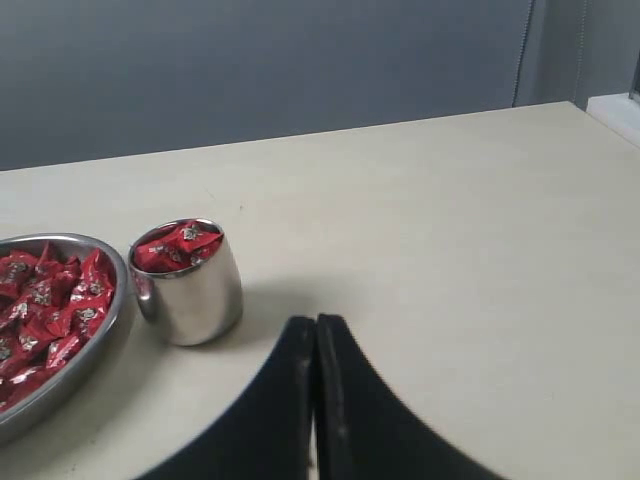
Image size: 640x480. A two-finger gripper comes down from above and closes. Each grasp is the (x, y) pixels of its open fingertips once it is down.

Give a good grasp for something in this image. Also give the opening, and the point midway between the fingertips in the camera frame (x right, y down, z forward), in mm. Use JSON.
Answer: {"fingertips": [[120, 293], [244, 252]], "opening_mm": 90, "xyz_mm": [-97, 39, 359]}

